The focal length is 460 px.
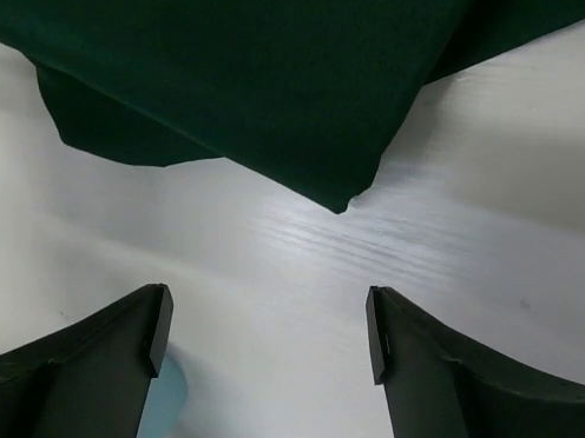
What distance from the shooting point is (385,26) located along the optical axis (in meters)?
0.157

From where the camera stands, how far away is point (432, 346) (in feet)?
0.306

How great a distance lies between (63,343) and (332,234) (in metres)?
0.132

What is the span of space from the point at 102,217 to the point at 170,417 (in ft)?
0.435

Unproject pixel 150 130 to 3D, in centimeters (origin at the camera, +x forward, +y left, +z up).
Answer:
(21.6, 6.6, 4.1)

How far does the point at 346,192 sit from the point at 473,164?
1.86 inches

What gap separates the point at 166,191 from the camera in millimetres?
245

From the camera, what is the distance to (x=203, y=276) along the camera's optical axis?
0.254 metres

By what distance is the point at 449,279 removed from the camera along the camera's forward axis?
188 mm

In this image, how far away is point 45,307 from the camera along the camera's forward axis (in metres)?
0.346

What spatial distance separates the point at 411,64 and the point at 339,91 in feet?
0.088

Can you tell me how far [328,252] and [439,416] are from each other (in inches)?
5.00

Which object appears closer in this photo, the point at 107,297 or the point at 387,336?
the point at 387,336

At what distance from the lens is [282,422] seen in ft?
0.864

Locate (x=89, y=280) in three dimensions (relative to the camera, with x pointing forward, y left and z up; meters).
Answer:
(0.306, 0.137, -0.042)

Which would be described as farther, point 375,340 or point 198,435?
point 198,435

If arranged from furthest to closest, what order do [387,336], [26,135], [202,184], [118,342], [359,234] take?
[26,135] → [202,184] → [359,234] → [387,336] → [118,342]

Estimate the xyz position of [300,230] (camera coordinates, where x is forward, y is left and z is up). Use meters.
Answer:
(0.214, -0.003, -0.005)

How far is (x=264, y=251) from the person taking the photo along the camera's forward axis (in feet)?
0.747

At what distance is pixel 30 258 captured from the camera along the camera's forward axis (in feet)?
1.088

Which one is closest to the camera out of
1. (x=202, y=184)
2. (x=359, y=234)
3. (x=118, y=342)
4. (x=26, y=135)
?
(x=118, y=342)

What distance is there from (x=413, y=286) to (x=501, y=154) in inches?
2.55

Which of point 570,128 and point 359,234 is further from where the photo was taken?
point 359,234
